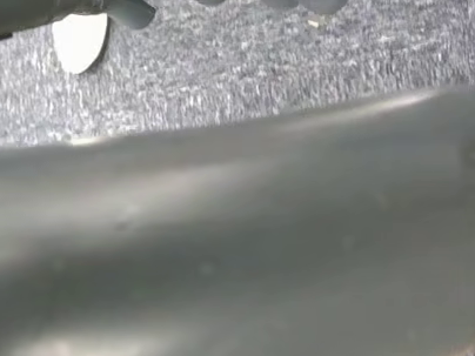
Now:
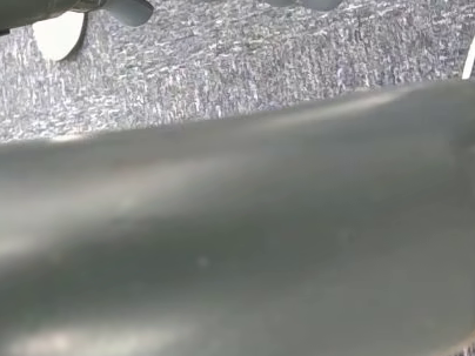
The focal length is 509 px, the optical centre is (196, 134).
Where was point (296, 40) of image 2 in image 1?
[324, 68]
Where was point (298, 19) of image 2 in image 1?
[326, 47]
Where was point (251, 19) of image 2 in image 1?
[278, 44]
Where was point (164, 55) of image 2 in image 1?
[185, 75]
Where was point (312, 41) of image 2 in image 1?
[340, 71]
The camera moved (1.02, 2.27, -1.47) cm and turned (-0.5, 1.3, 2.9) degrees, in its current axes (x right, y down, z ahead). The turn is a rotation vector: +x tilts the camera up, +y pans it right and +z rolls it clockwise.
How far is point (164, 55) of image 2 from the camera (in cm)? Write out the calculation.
In image 1: (185, 75)
Lens distortion: small
With the camera's turn undone = (185, 75) rotated by (0.5, -1.3, -2.9) degrees = (170, 71)
Disparity in y = 71 - 55 = 16 px
Pixels from centre = 71 - 134 = -63 px
Depth = (focal length × move down - pixels from centre × move ahead) / disparity = (509 × 2.27 - (-63) × (-1.47)) / 16 = (1155.43 - 92.61) / 16 = 1062.82 / 16 = 66.4 cm
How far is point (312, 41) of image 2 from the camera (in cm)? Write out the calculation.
In image 1: (340, 71)
Lens distortion: small
With the camera's turn undone = (340, 71) rotated by (0.5, -1.3, -2.9) degrees = (324, 60)
Disparity in y = 60 - 41 = 19 px
Pixels from centre = 60 - 134 = -74 px
Depth = (focal length × move down - pixels from centre × move ahead) / disparity = (509 × 2.27 - (-74) × (-1.47)) / 19 = (1155.43 - 108.78) / 19 = 1046.65 / 19 = 55.1 cm
